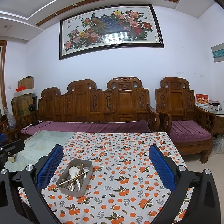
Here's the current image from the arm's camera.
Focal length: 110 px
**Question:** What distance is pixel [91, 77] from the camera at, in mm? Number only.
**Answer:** 1632

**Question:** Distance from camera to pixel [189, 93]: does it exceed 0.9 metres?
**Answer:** yes

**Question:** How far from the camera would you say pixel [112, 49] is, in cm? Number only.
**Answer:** 147.5

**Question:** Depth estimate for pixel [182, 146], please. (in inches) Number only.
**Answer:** 34.4

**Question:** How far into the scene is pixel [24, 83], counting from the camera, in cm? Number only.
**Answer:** 164.4

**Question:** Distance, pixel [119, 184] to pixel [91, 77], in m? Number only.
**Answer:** 1.565

